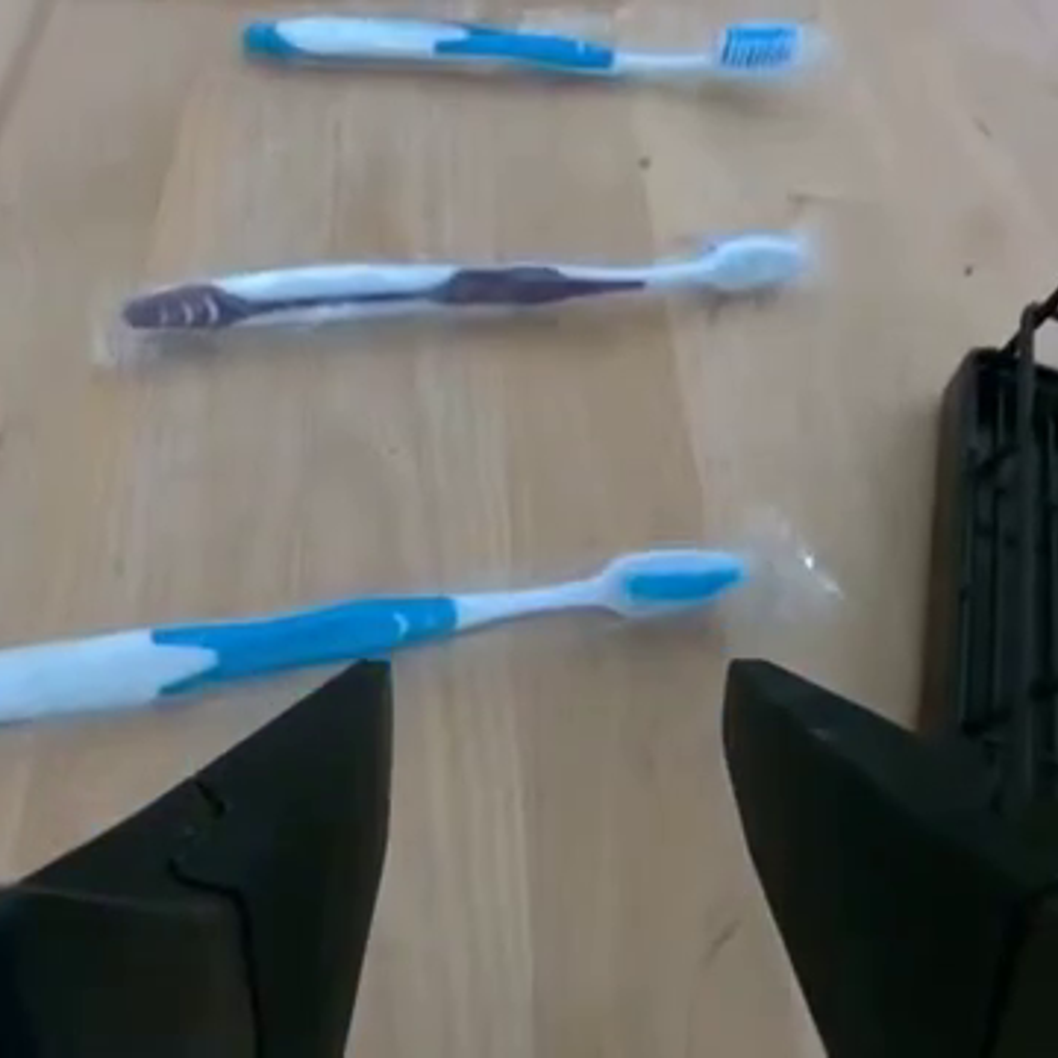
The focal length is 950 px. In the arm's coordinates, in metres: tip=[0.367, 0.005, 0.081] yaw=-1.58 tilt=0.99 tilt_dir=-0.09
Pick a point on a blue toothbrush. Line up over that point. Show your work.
Blue toothbrush: pixel (119, 671)
Going straight down, the gripper lands at: (469, 894)
Error right in the image ≈ -0.069 m
Error up in the image ≈ 0.037 m
Image right, in the arm's axes = (cos(yaw), sin(yaw)) = (cos(-1.58), sin(-1.58)) = (-0.009, -1.000)
Image up, in the arm's axes = (-sin(yaw), cos(yaw)) = (1.000, -0.009)
Move = error right × image right + error up × image up = -0.069 × (-0.009, -1.000) + 0.037 × (1.000, -0.009) = (0.038, 0.069) m
Goal = tip + move = (0.367, 0.005) + (0.038, 0.069) = (0.405, 0.074) m
Distance to move = √(0.038² + 0.069²) = 0.079 m
Already lined up (within 0.02 m)? 0.079 ≥ 0.02, so no
